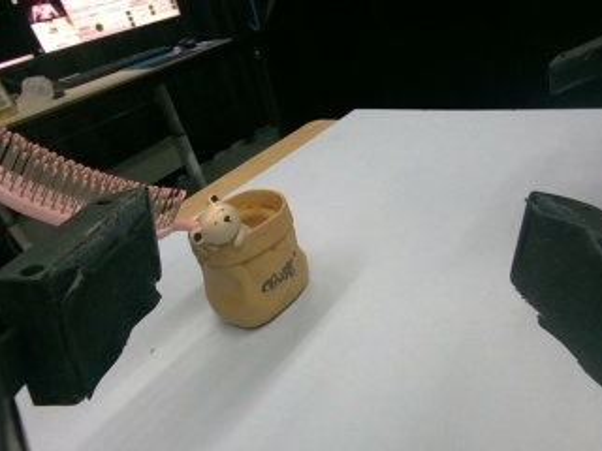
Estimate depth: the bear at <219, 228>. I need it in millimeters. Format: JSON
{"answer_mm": 260}
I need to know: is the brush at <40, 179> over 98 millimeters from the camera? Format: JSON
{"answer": true}
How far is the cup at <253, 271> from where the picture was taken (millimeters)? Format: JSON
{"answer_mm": 287}
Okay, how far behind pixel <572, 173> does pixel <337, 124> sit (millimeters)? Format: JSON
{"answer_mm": 275}
